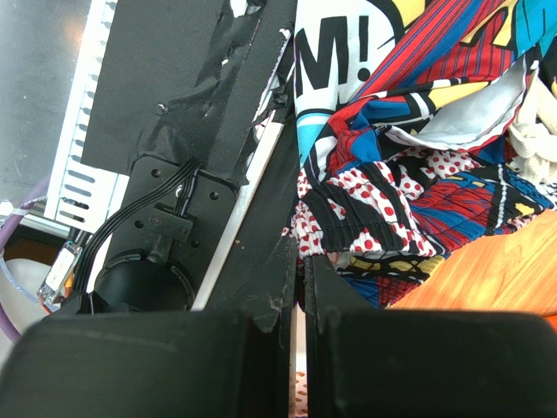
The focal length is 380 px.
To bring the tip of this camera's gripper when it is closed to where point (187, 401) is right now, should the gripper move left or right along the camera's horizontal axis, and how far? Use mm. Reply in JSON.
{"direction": "left", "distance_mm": 18}

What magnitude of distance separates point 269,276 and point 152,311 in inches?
5.80

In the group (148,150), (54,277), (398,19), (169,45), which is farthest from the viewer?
(54,277)

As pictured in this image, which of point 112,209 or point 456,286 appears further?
point 456,286

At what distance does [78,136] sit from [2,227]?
93 millimetres

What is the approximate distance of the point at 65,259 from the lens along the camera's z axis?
11.44 inches

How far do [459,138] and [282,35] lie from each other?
122 millimetres

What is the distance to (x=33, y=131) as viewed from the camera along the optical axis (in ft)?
0.817

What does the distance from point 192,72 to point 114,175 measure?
0.088 metres

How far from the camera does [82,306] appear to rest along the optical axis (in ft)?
0.583

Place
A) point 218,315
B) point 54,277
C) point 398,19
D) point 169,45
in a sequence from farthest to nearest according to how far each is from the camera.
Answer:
1. point 54,277
2. point 169,45
3. point 398,19
4. point 218,315

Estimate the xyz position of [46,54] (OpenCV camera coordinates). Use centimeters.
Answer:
(-13.8, -9.2, 23.0)

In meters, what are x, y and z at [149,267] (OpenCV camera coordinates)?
(-0.086, 0.039, 0.259)

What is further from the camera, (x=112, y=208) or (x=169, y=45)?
(x=112, y=208)

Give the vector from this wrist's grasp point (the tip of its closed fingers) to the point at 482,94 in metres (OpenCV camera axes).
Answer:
(0.093, -0.074, 0.031)

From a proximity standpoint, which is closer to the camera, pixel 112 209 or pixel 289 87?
pixel 289 87

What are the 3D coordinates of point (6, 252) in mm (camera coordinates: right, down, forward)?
(-199, 32, 287)

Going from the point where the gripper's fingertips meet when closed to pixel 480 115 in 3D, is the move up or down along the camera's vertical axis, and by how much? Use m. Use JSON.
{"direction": "up", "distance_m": 0.064}

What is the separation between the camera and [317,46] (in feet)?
0.609

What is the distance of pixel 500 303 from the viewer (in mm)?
311

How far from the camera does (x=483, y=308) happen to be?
12.32 inches

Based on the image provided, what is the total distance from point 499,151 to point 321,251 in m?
0.138

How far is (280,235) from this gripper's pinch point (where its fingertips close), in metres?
0.140

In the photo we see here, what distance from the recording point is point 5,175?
0.260m

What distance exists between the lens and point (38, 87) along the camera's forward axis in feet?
0.781

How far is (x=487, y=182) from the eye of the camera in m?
0.190
